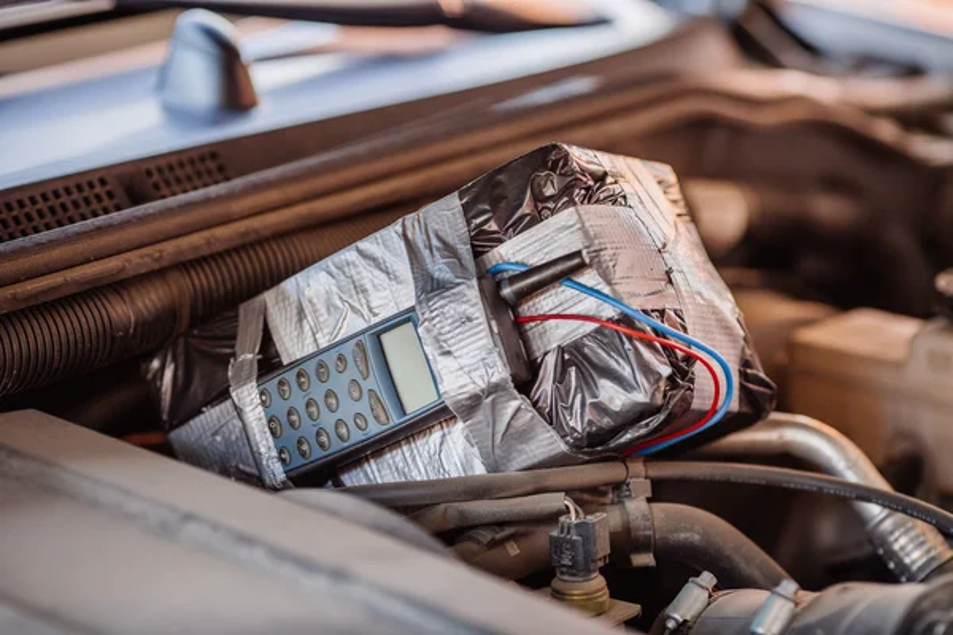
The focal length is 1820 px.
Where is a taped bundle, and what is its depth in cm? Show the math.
Position in the image: (462, 330)
Opposite edges: (158, 392), (725, 288)
Size in the image = sqrt((725 - 158)**2 + (392 - 288)**2) = 576 px
True size ~ 29.2 cm
Depth = focal length * true size / size in the image = 1820 * 29.2 / 576 = 92.3 cm
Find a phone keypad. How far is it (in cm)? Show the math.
Position in the image: (324, 405)
Opposite edges: (275, 440), (372, 370)
Size in the image = sqrt((372 - 275)**2 + (440 - 370)**2) = 120 px
True size ~ 6.3 cm
Depth = focal length * true size / size in the image = 1820 * 6.3 / 120 = 95.5 cm
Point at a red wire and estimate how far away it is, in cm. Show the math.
Position in the image: (658, 342)
Opposite edges: (521, 316), (713, 415)
Size in the image = sqrt((713 - 521)**2 + (415 - 316)**2) = 216 px
True size ~ 10.7 cm
Depth = focal length * true size / size in the image = 1820 * 10.7 / 216 = 90.2 cm
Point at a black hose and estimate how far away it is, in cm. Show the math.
Position in the image: (669, 545)
Opposite edges: (456, 545), (790, 577)
Size in the image = sqrt((790 - 456)**2 + (577 - 545)**2) = 336 px
True size ~ 17.7 cm
Depth = focal length * true size / size in the image = 1820 * 17.7 / 336 = 95.9 cm
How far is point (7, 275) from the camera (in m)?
0.932
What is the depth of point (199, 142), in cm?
113.5
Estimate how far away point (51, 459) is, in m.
0.833
